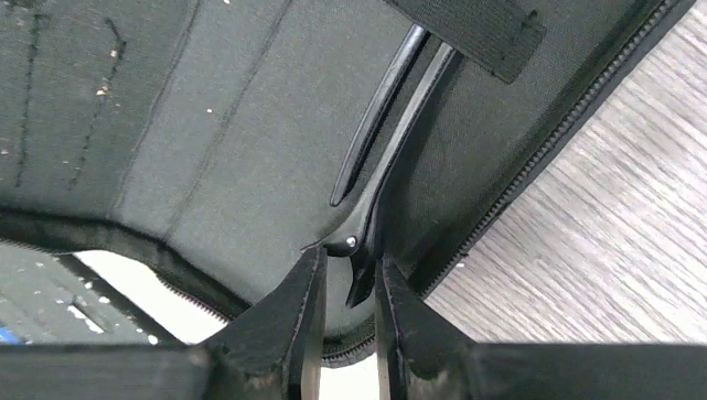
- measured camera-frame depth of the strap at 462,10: 123 mm.
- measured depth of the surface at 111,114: 159 mm.
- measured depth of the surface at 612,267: 140 mm.
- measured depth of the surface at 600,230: 138 mm.
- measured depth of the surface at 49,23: 137 mm.
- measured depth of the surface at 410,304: 102 mm.
